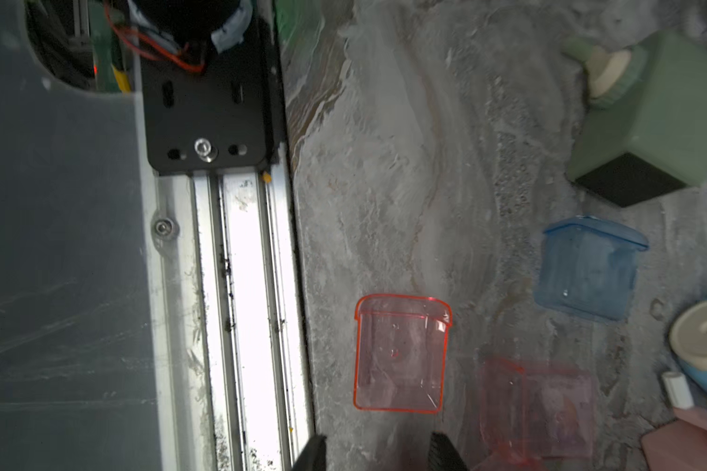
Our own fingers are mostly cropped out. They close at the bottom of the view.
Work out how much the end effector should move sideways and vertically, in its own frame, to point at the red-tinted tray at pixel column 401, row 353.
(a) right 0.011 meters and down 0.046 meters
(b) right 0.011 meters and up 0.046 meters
a

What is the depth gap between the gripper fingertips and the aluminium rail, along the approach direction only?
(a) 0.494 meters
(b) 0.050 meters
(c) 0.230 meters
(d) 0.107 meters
d

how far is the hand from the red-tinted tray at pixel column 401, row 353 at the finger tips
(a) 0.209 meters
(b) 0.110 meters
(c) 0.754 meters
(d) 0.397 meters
b

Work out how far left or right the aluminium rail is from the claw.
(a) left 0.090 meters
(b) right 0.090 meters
a

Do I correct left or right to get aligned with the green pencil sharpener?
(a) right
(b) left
a

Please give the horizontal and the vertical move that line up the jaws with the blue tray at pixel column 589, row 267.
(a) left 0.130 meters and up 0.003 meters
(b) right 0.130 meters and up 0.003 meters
b

